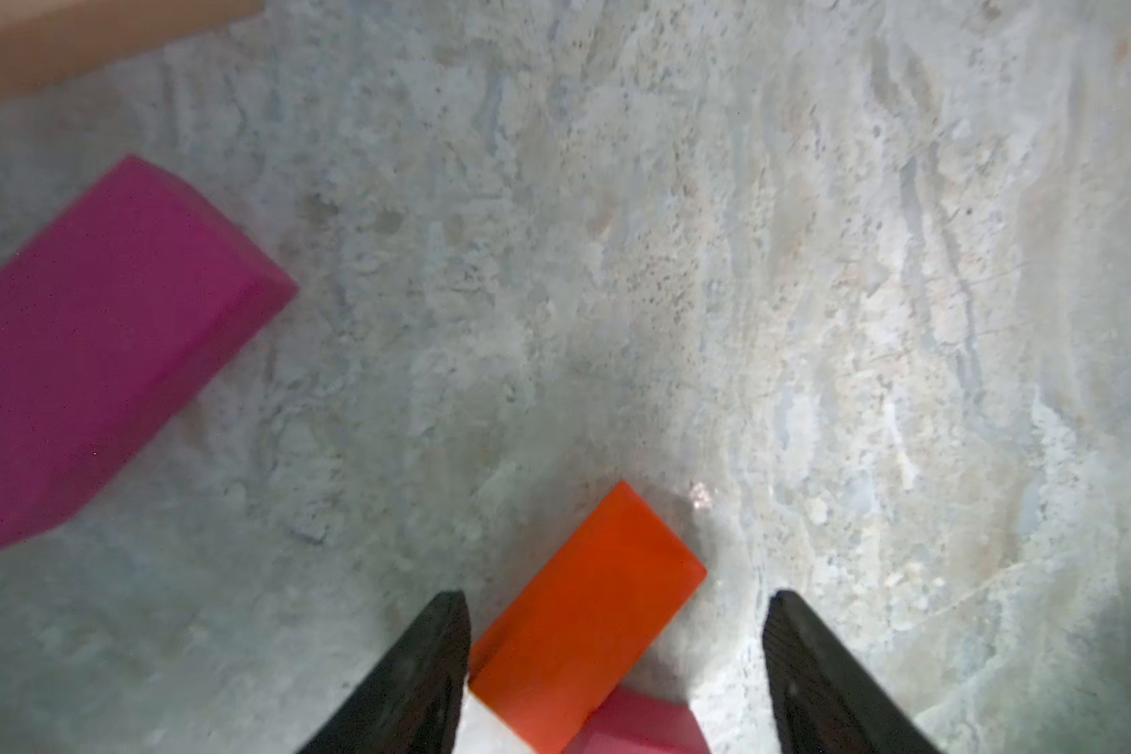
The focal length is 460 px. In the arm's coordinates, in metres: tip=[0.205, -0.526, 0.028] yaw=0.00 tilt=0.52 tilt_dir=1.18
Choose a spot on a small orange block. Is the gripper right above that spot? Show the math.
Small orange block: at (589, 616)
Where the gripper would land: (613, 612)
Offset right in the image ≈ -0.005 m
Offset up in the image ≈ 0.000 m
Image right, in the arm's axes = (cos(yaw), sin(yaw)) = (cos(0.00), sin(0.00)) = (1.000, 0.000)
Image up, in the arm's axes = (-sin(yaw), cos(yaw)) = (0.000, 1.000)
Move = offset right · image right + offset up · image up = -0.005 · (1.000, 0.000) + 0.000 · (0.000, 1.000) = (-0.005, 0.000) m
New position = tip + move = (0.205, -0.526) + (-0.005, 0.000) = (0.200, -0.526) m
Length of the move = √((-0.005)² + 0.000²) = 0.005 m
Lined up (within 0.02 m)? 0.005 < 0.02, so yes
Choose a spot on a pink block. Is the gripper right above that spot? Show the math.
Pink block: at (639, 723)
Where the gripper would land: (613, 612)
Offset right in the image ≈ 0.008 m
Offset up in the image ≈ -0.027 m
Image right, in the arm's axes = (cos(yaw), sin(yaw)) = (cos(0.00), sin(0.00)) = (1.000, 0.000)
Image up, in the arm's axes = (-sin(yaw), cos(yaw)) = (0.000, 1.000)
Move = offset right · image right + offset up · image up = 0.008 · (1.000, 0.000) + (-0.027) · (0.000, 1.000) = (0.008, -0.027) m
New position = tip + move = (0.205, -0.526) + (0.008, -0.027) = (0.213, -0.553) m
Length of the move = √(0.008² + (-0.027)²) = 0.028 m
Lined up (within 0.02 m)? 0.028 ≥ 0.02, so no
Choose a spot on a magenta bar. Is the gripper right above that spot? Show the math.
Magenta bar: at (100, 352)
Where the gripper would land: (613, 612)
Offset right in the image ≈ -0.087 m
Offset up in the image ≈ 0.051 m
Image right, in the arm's axes = (cos(yaw), sin(yaw)) = (cos(0.00), sin(0.00)) = (1.000, 0.000)
Image up, in the arm's axes = (-sin(yaw), cos(yaw)) = (0.000, 1.000)
Move = offset right · image right + offset up · image up = -0.087 · (1.000, 0.000) + 0.051 · (0.000, 1.000) = (-0.087, 0.051) m
New position = tip + move = (0.205, -0.526) + (-0.087, 0.051) = (0.118, -0.475) m
Length of the move = √((-0.087)² + 0.051²) = 0.101 m
Lined up (within 0.02 m)? 0.101 ≥ 0.02, so no
